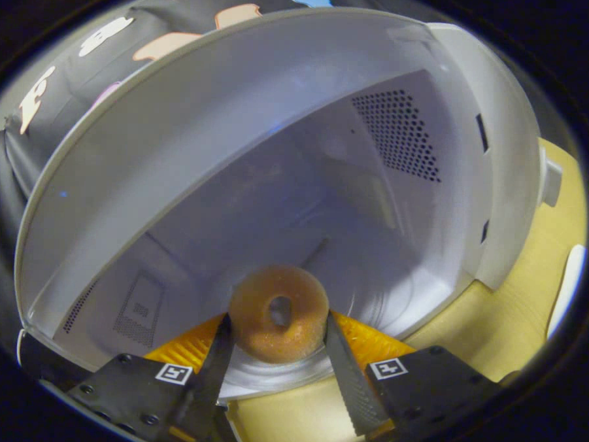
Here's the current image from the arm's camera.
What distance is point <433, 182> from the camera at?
9.5 cm.
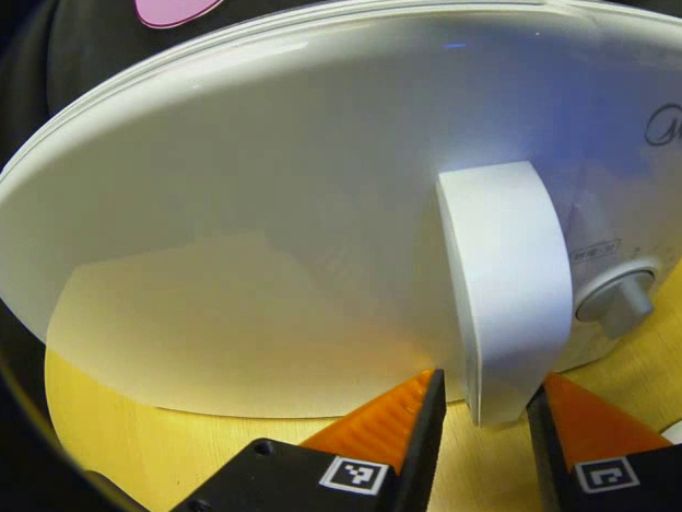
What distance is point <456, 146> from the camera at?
6.2 cm.
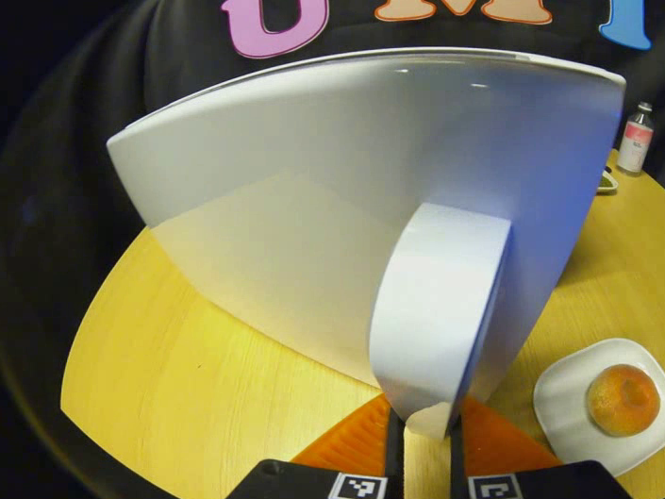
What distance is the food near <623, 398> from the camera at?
11.5 cm.
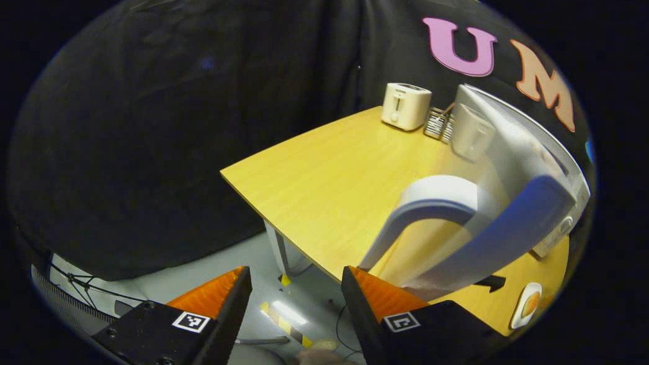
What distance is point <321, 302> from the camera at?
80.6 cm.
